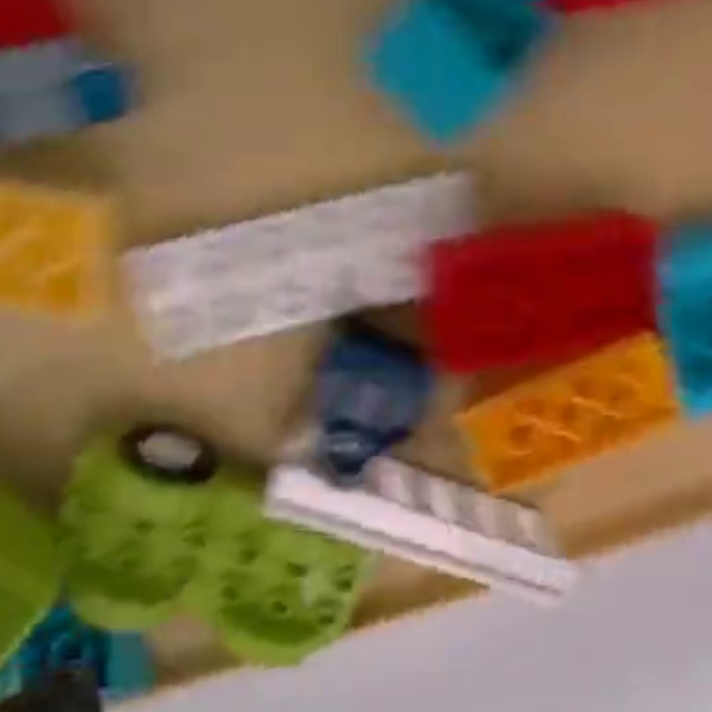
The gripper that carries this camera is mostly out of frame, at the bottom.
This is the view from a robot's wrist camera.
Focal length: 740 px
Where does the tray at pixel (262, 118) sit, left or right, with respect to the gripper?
It's left for the tray.
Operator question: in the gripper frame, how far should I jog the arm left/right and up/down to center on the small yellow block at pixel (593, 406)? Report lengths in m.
Go 0.040m right and 0.020m down.
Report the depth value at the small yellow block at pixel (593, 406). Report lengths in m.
Approximately 0.228m.
